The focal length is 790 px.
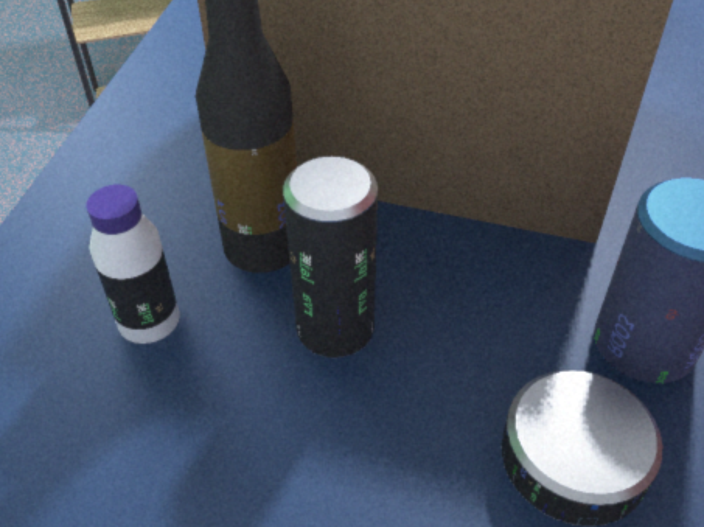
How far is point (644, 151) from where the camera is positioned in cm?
66.1

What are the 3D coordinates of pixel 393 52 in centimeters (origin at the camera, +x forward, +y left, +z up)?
(52.0, -2.8, 14.0)

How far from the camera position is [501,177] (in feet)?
1.873

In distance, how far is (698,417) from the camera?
1.607 feet

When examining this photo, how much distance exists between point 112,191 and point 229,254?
123 mm

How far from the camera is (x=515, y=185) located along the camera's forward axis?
0.572 meters

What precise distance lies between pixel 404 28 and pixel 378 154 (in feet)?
0.360

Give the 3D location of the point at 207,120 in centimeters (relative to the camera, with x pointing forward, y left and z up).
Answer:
(48.0, 8.9, 8.8)

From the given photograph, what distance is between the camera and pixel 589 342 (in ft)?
1.733

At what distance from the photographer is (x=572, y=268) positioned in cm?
57.3

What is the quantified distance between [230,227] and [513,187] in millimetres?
206

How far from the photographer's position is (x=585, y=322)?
54.0cm

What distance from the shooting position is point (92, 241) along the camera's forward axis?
18.71 inches

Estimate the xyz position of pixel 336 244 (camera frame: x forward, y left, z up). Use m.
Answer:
(0.437, 0.009, 0.010)

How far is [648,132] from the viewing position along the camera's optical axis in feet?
2.223
